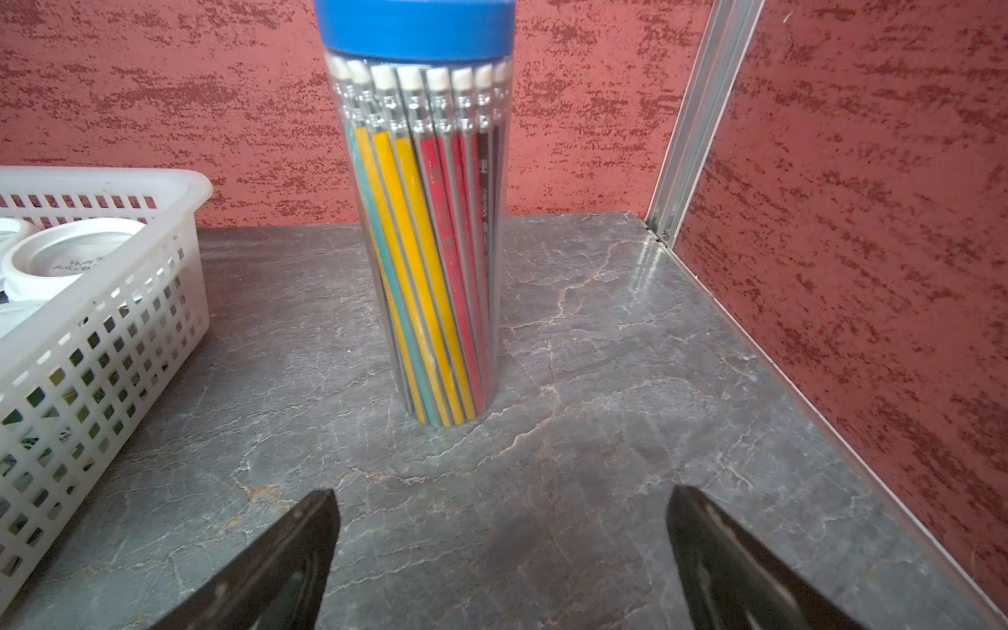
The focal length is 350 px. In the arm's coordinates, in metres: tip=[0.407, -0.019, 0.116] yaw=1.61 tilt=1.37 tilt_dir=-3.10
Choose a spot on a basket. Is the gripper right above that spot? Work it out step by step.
Basket: pixel (92, 359)
Spot straight below the gripper: (498, 625)
Error right in the image ≈ -0.199 m
Error up in the image ≈ 0.076 m
Image right, in the arm's axes = (cos(yaw), sin(yaw)) = (cos(1.61), sin(1.61)) = (-0.039, 0.999)
Image up, in the arm's axes = (-sin(yaw), cos(yaw)) = (-0.999, -0.039)
Move = error right × image right + error up × image up = -0.199 × (-0.039, 0.999) + 0.076 × (-0.999, -0.039) = (-0.068, -0.202) m
New position = tip + move = (0.407, -0.019) + (-0.068, -0.202) = (0.339, -0.221) m
Distance to move = √((-0.068)² + (-0.202)²) = 0.213 m
Lined up (within 0.02 m)? 0.213 ≥ 0.02, so no
